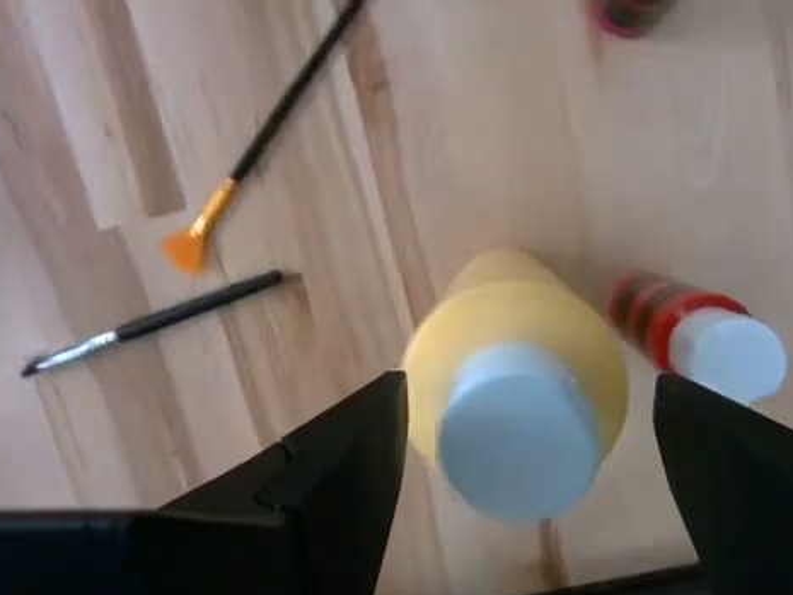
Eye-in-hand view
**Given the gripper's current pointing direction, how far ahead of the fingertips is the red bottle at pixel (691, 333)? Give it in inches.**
Around 2.1in

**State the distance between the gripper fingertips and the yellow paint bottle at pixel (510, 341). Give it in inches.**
Around 0.5in

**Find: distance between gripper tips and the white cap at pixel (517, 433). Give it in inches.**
Around 0.6in

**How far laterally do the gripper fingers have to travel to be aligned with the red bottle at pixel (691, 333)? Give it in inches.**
Right: 2.0in

